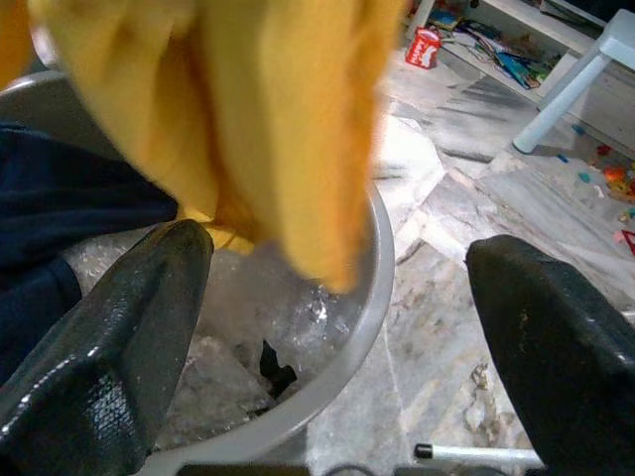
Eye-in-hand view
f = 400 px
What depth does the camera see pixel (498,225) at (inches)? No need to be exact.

51 in.

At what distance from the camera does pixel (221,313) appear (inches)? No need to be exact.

10 in.

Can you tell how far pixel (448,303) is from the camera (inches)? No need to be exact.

42 in.

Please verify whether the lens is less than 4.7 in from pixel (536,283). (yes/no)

Yes.

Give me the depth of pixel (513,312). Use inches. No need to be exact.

3 in.

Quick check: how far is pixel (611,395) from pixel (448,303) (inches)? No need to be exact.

42 in.

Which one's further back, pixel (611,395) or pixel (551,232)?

Pixel (551,232).

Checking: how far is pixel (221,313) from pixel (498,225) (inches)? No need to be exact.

49 in.

